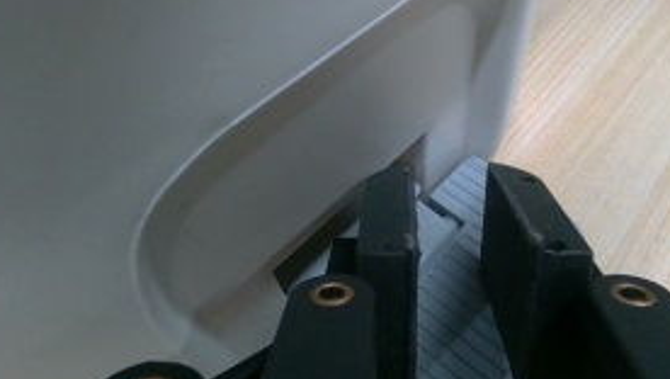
Input: Roughly how far is point (651, 154) from the grey pedal at (460, 285) in the actual scene?
[1] 10.5 centimetres [2] 7.5 centimetres
Output: 2
Input: the depth at the grey pedal at (460, 285)?
[1] 5.7 centimetres [2] 9.8 centimetres
Output: 2
Input: Point (651, 154) or point (328, 8), farther from camera?
[1] point (651, 154) [2] point (328, 8)
Output: 1
Input: Point (222, 275) vs point (435, 219): is the first one farther from the camera?
[1] No [2] Yes
Output: 1
Input: Tell me the distance from the camera to point (642, 224).
[1] 12.0 centimetres [2] 26.2 centimetres
Output: 1
Input: Give the depth of point (370, 256) relative to the camera.
[1] 4.8 centimetres [2] 10.8 centimetres [3] 16.3 centimetres [4] 7.2 centimetres
Output: 4
Input: What's the length of the vector from point (370, 256) to point (435, 219)?
[1] 8.2 centimetres [2] 3.7 centimetres
Output: 2
Input: In three-dimensional space, how far apart are point (222, 275) and point (365, 149)?
[1] 5.8 centimetres [2] 3.0 centimetres
Output: 2
